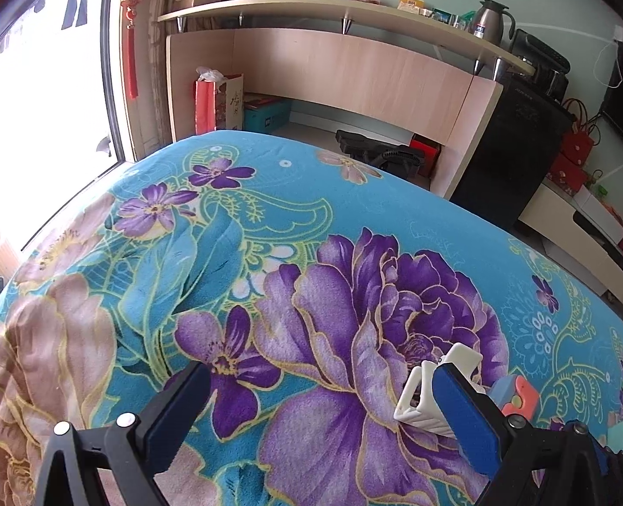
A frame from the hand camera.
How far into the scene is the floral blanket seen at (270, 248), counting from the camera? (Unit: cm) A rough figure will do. Approx. 19 cm
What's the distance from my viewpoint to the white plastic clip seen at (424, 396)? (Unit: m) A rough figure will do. Approx. 0.11 m
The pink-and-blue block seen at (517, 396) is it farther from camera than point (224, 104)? No
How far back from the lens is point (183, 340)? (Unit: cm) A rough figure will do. Approx. 13 cm
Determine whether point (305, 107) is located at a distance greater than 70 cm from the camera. Yes
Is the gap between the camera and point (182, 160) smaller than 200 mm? No
